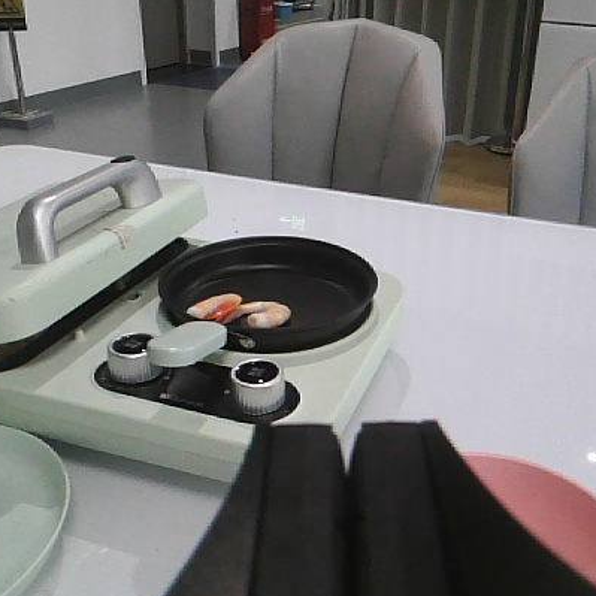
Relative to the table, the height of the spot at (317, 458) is 25.3 centimeters.
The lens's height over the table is 31.7 centimeters.
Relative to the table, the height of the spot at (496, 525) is 25.8 centimeters.
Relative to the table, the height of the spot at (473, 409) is 0.0 centimeters.
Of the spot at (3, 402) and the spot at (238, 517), the spot at (3, 402) is lower.
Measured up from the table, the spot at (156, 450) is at 3.9 centimeters.
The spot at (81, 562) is 0.0 centimeters above the table.
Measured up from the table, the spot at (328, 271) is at 6.3 centimeters.
